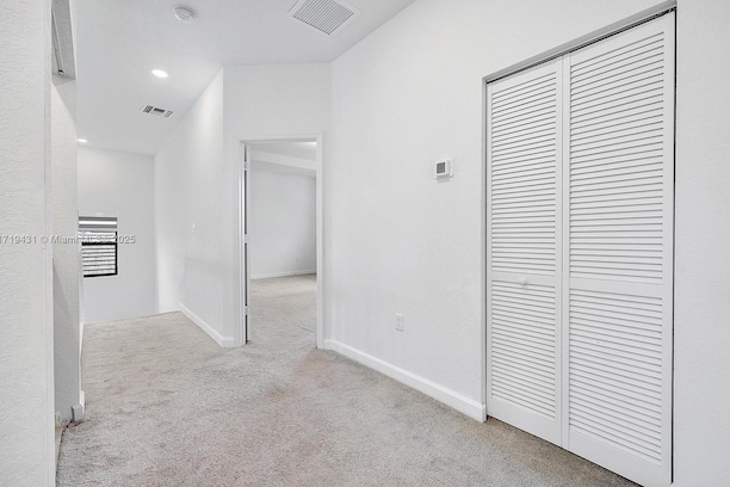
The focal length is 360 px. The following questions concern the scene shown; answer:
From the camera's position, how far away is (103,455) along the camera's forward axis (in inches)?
68.4

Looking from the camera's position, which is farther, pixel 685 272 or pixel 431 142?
pixel 431 142

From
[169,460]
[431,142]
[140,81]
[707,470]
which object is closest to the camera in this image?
[707,470]

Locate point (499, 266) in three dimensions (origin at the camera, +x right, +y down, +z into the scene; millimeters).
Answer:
(764, 132, 2031)

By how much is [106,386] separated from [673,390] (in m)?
3.23

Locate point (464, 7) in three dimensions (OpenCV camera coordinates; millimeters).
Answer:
(585, -1383, 2080)

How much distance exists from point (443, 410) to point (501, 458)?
495 millimetres

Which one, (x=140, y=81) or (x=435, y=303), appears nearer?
(x=435, y=303)

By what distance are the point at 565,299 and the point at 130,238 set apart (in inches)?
292

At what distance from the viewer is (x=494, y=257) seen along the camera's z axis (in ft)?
6.72

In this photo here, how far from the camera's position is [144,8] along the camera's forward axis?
8.11 ft

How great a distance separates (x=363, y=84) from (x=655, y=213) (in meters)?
2.17

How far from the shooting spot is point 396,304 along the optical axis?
103 inches

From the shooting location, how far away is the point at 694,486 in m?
1.36

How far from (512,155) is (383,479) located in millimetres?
1723

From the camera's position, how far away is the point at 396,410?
7.12 ft

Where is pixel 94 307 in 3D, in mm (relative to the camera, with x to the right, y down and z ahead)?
(-4903, 1158, 6460)

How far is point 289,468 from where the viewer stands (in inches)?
64.7

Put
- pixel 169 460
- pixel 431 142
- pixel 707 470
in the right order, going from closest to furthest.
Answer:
1. pixel 707 470
2. pixel 169 460
3. pixel 431 142

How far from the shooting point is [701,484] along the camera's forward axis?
4.40ft

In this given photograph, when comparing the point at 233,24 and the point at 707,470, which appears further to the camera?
the point at 233,24

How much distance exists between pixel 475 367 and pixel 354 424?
0.77 meters

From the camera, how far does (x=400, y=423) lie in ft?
6.64
